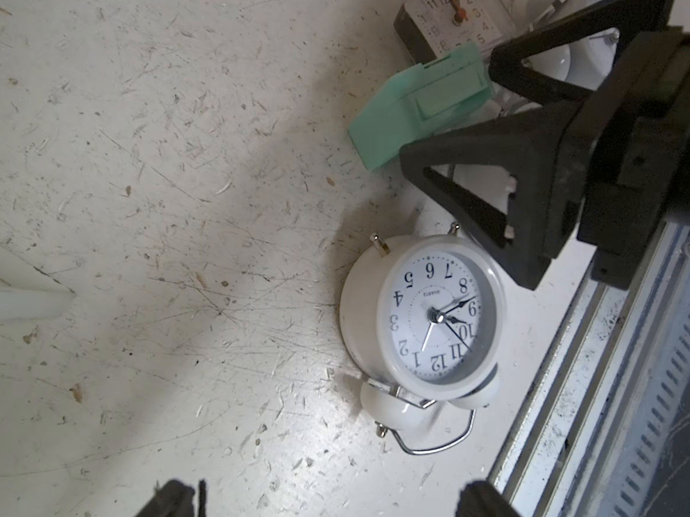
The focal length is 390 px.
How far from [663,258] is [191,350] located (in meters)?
0.366

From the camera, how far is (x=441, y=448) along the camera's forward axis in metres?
0.222

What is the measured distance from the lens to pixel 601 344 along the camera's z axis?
0.979 feet

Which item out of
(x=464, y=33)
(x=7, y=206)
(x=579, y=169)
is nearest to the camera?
(x=579, y=169)

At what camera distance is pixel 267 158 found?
0.742 ft

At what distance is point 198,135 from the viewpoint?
21.3 cm

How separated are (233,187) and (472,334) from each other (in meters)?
0.154

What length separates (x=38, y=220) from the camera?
0.597ft

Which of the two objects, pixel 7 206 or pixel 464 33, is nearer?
pixel 7 206

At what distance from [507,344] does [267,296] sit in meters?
0.167

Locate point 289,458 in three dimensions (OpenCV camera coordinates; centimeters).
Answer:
(-3.1, 10.4, 21.0)

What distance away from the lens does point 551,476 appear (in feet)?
0.887

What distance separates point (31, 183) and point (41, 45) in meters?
0.065

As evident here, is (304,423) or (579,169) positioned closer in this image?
(579,169)

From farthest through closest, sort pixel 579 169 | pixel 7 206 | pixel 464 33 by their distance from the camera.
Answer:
pixel 464 33, pixel 7 206, pixel 579 169

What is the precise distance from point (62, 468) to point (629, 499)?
36.4cm

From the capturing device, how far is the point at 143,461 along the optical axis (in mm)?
185

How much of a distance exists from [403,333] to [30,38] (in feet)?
0.758

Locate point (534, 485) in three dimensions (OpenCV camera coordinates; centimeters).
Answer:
(12.7, 14.3, 26.2)

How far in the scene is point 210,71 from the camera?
22.0 centimetres

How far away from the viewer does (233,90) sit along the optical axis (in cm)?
22.3

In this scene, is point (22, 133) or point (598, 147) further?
point (22, 133)

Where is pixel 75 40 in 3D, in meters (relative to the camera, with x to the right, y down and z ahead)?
(-0.136, -0.103, 0.198)
